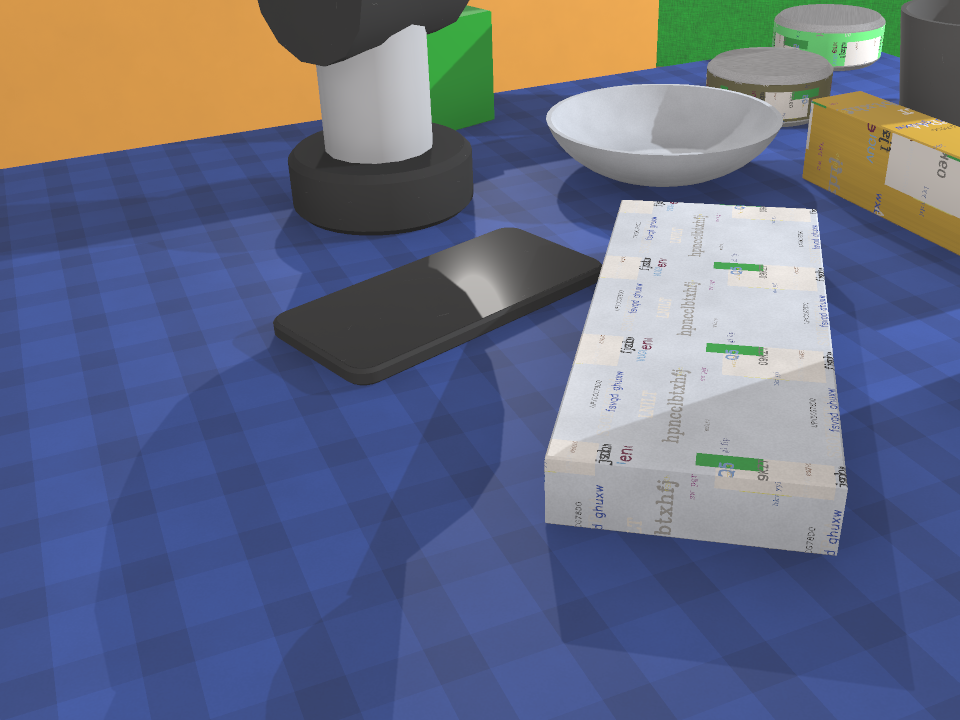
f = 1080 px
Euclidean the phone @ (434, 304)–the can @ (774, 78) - 34.3 cm
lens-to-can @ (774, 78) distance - 71.7 cm
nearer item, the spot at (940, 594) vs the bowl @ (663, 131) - The spot at (940, 594)
